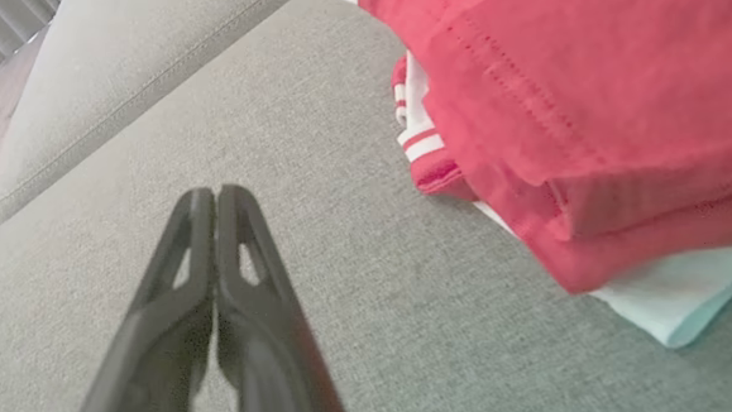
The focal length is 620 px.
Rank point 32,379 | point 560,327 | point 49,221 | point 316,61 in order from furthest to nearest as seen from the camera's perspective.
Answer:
point 49,221
point 316,61
point 32,379
point 560,327

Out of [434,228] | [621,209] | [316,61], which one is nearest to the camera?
[621,209]

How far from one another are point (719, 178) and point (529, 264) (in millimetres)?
59

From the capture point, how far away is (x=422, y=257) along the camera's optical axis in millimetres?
217

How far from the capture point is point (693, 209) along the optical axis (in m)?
0.160

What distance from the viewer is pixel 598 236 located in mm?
164

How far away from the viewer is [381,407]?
0.634 feet

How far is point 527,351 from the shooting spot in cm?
18.6

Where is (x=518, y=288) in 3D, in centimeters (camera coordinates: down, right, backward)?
(2.3, 4.2, -19.6)

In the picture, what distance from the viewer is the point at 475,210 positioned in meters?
0.218

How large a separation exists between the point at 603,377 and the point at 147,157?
0.943 feet

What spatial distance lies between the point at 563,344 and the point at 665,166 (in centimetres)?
5.5

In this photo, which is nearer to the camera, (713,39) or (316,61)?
(713,39)

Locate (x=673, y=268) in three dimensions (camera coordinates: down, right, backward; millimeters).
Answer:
(14, 72, -172)

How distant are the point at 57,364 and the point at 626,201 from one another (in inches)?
9.66

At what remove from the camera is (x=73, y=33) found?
2.762 ft

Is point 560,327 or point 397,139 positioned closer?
point 560,327

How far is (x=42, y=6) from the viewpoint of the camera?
3.406 meters

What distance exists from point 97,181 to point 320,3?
0.629 ft

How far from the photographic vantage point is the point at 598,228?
15.8cm

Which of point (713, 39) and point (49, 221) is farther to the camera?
point (49, 221)

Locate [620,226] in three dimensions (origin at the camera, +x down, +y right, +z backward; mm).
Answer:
(4, 56, -160)

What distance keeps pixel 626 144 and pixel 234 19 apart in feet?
1.743
